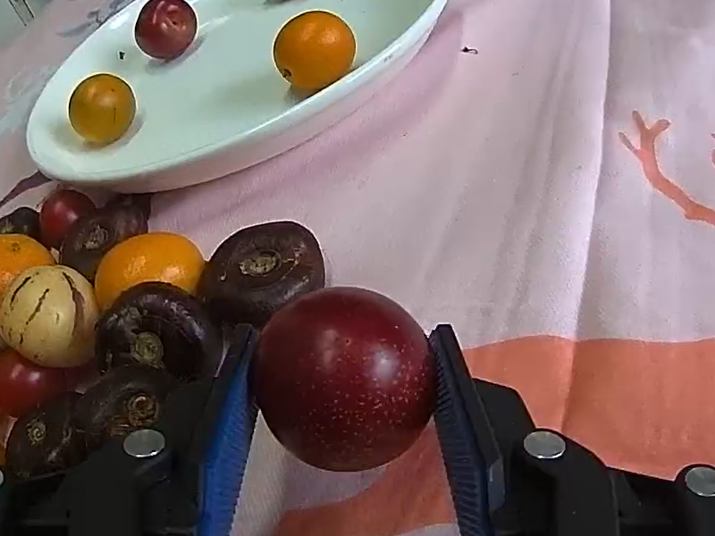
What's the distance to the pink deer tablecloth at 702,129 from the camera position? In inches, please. 6.9in
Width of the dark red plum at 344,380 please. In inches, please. 1.4in
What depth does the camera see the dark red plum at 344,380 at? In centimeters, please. 9.6cm
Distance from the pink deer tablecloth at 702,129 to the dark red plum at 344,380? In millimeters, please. 167mm
